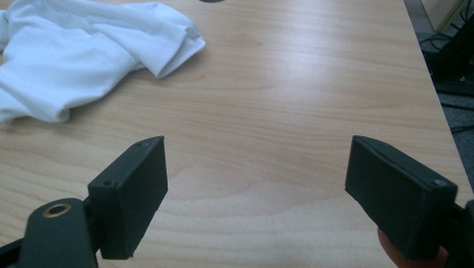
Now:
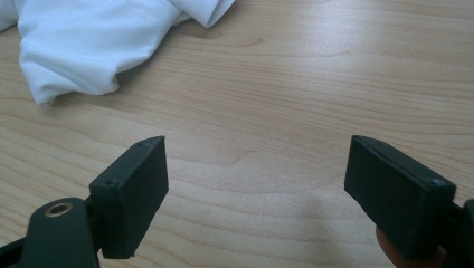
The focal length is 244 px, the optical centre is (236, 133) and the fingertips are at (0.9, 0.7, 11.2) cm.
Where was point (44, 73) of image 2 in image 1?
[6, 99]
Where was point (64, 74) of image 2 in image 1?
[23, 102]
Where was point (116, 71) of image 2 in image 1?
[69, 105]
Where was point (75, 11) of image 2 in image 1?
[45, 53]
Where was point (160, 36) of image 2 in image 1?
[116, 80]
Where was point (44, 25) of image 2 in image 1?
[16, 59]
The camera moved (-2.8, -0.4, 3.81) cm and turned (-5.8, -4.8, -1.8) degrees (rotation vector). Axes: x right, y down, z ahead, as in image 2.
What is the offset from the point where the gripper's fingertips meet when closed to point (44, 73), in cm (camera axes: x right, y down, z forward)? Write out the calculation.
Same point in image 1: (6, 99)
Lens distortion: small
Without the rotation = (6, 99) rotated by (5.8, 4.8, 1.8) degrees = (39, 70)
Disparity in x = 39 − 44 = -5 px, too small to triangulate
Estimated depth ≈ 16.1 cm
Right of the camera ≈ -12.9 cm
Down from the camera ≈ -4.1 cm
From the fingertips = (right, down, depth) − fingertips = (-12.9, -4.1, 16.1) − (0.9, 0.7, 11.2) = (-13.8, -4.8, 4.9) cm
Would the fingertips close on that exact spot? no
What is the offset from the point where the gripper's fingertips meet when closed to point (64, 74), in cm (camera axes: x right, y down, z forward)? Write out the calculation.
Same point in image 1: (23, 102)
Lens distortion: small
Without the rotation = (23, 102) rotated by (5.8, 4.8, 1.8) degrees = (55, 73)
Disparity in x = 55 − 64 = -9 px, too small to triangulate
Estimated depth ≈ 16.1 cm
Right of the camera ≈ -11.5 cm
Down from the camera ≈ -4.0 cm
From the fingertips = (right, down, depth) − fingertips = (-11.5, -4.0, 16.1) − (0.9, 0.7, 11.2) = (-12.4, -4.7, 4.9) cm
Would the fingertips close on that exact spot? no
